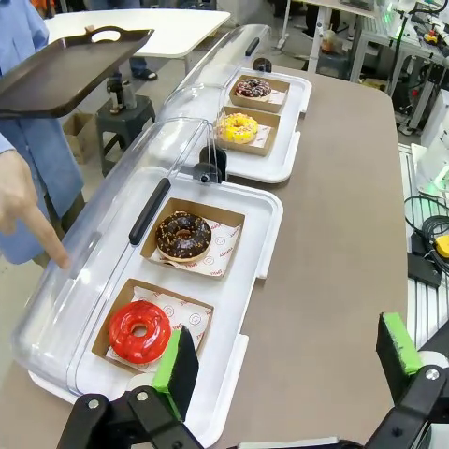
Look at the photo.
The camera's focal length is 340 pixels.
[request] Turn the image a quarter turn counterclockwise. Which of the chocolate donut near (184, 234) or the red-glazed donut near (138, 350) would then be further left?
[reply] the chocolate donut
[request] Moving sideways at a steady speed, the red-glazed donut near (138, 350) would exit the picture slowest by heading which way, left or right?
[reply] right
[request] Viewed upside down, would the red-glazed donut near (138, 350) look higher in the photo than the chocolate donut near (184, 234)?
[reply] yes
